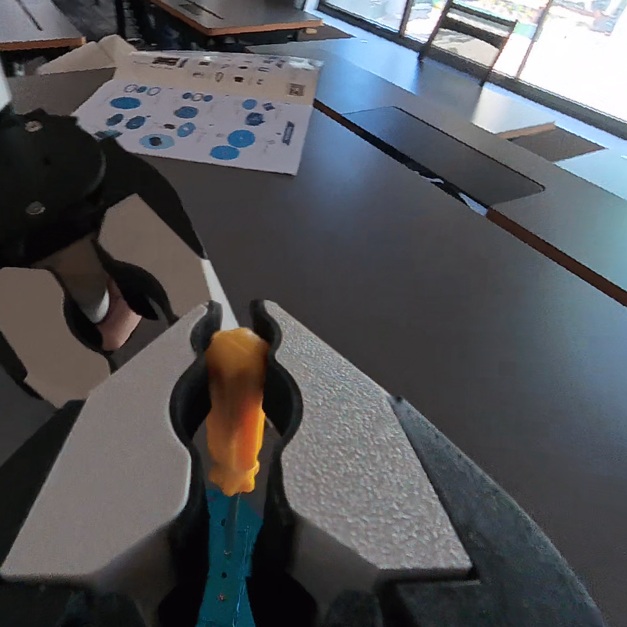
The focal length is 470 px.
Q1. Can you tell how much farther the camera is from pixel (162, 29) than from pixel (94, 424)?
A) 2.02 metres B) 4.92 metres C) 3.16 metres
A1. C

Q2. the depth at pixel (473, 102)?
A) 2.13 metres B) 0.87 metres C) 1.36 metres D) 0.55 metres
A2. A

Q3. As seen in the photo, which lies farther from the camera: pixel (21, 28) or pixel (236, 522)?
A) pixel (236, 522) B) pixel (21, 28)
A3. B

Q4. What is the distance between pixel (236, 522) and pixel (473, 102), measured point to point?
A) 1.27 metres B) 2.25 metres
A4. B

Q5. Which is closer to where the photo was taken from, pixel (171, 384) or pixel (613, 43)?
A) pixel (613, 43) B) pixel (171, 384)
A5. B

